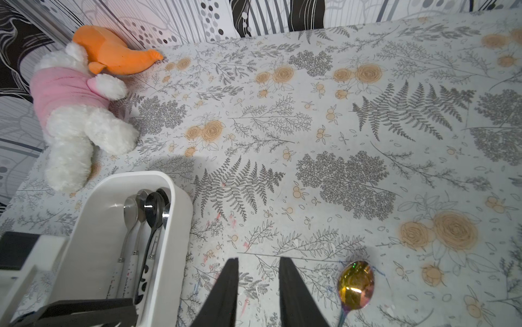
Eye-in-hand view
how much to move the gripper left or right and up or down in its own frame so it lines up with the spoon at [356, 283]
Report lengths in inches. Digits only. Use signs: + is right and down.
[+4.1, +4.2]
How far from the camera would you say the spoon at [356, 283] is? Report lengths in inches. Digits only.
7.7
